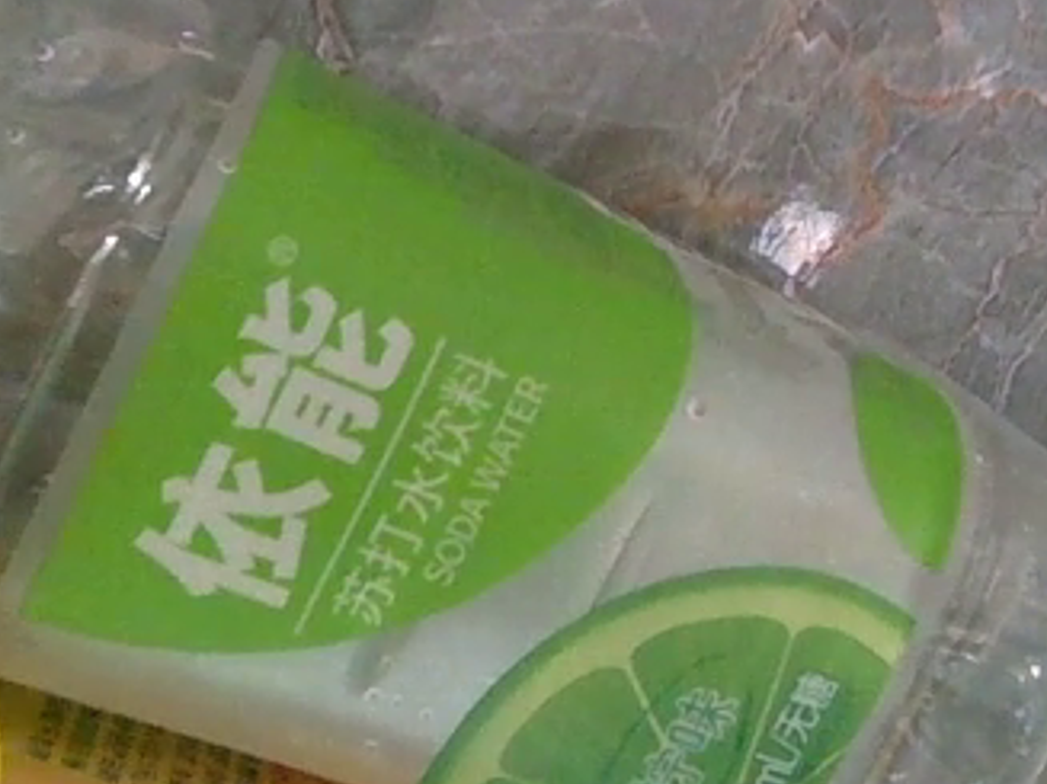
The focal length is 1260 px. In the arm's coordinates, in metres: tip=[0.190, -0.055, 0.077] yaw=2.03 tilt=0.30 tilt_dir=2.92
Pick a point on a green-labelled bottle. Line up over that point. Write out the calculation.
Green-labelled bottle: at (507, 475)
Spot straight below the gripper: (590, 622)
Error right in the picture: about -0.006 m
Error up in the picture: about 0.014 m
Picture right, in the arm's axes = (cos(yaw), sin(yaw)) = (cos(2.03), sin(2.03)) = (-0.443, 0.896)
Picture up, in the arm's axes = (-sin(yaw), cos(yaw)) = (-0.896, -0.443)
Move = error right * picture right + error up * picture up = -0.006 * (-0.443, 0.896) + 0.014 * (-0.896, -0.443) = (-0.010, -0.012) m
Target = tip + move = (0.190, -0.055) + (-0.010, -0.012) = (0.180, -0.067) m
Distance to move = sqrt((-0.010)^2 + (-0.012)^2) = 0.016 m
Already lined up (within 0.02 m)? 0.016 < 0.02, so yes
